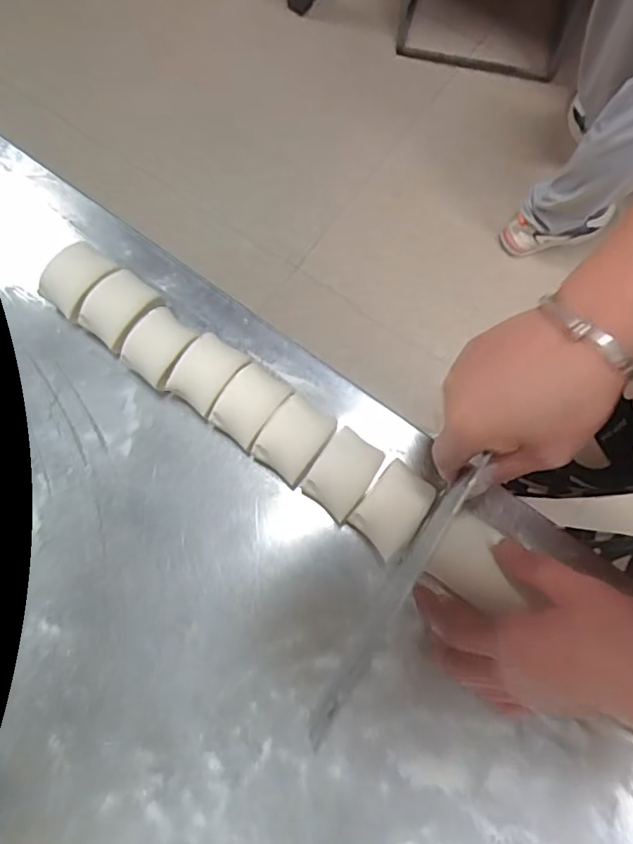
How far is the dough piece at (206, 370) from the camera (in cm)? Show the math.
Edges: (225, 343), (183, 401)
Actual size ≈ 5.4 cm
Size in the image = sqrt((225 - 183)^2 + (401 - 343)^2) = 72 px
Focal length ≈ 540 px
Distance = focal length * actual size / size in the image = 540 * 5.4 / 72 = 40.5 cm
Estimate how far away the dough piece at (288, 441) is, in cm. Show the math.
Edges: (314, 407), (271, 470)
Actual size ≈ 5.6 cm
Size in the image = sqrt((314 - 271)^2 + (470 - 407)^2) = 76 px
Distance = focal length * actual size / size in the image = 540 * 5.6 / 76 = 39.8 cm
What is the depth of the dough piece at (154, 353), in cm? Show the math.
Edges: (174, 315), (134, 372)
Actual size ≈ 5.4 cm
Size in the image = sqrt((174 - 134)^2 + (372 - 315)^2) = 70 px
Distance = focal length * actual size / size in the image = 540 * 5.4 / 70 = 41.7 cm
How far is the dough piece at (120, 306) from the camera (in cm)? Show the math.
Edges: (141, 280), (92, 334)
Actual size ≈ 5.8 cm
Size in the image = sqrt((141 - 92)^2 + (334 - 280)^2) = 73 px
Distance = focal length * actual size / size in the image = 540 * 5.8 / 73 = 42.9 cm
